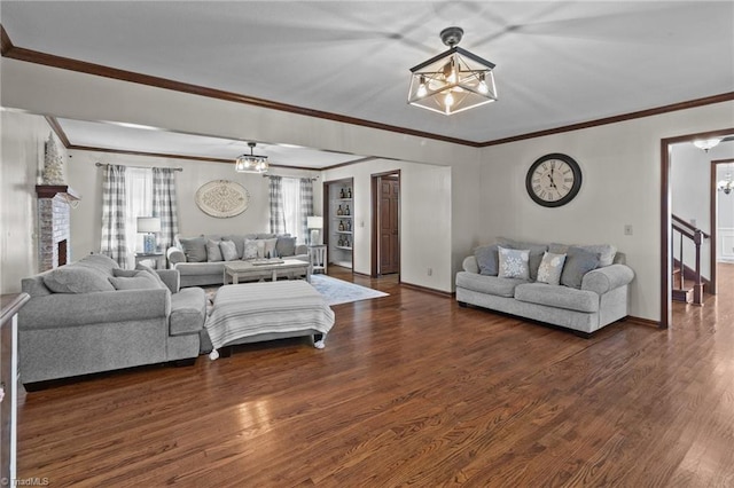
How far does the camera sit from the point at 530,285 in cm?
427

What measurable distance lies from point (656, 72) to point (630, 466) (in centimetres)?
307

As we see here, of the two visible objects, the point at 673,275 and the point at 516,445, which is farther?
the point at 673,275

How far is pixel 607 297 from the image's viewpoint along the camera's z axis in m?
3.93

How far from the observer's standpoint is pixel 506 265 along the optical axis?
4.72 meters

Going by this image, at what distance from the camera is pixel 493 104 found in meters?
3.94

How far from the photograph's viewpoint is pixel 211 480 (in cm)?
176

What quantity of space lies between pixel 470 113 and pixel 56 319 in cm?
434

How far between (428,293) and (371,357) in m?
2.89

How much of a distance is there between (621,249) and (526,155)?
1.79 metres

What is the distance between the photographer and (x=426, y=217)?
6.19 m

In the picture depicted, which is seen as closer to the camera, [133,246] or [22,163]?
[22,163]

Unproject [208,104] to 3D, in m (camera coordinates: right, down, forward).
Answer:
(-1.50, -1.31, 3.46)

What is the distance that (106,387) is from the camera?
272cm

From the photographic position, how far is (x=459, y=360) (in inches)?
128

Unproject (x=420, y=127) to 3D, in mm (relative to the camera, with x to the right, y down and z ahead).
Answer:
(714, -1558, 4906)

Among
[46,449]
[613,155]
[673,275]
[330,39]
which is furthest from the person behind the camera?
[673,275]

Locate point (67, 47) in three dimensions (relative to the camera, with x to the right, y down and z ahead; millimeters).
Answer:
(-2141, -1404, 2617)

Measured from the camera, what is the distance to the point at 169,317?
3033 millimetres

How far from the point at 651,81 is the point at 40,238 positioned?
19.6 ft

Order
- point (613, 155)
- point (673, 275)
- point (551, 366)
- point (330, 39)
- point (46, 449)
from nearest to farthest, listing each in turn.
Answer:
point (46, 449)
point (330, 39)
point (551, 366)
point (613, 155)
point (673, 275)

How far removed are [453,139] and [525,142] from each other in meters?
1.03

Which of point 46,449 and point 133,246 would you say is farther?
point 133,246
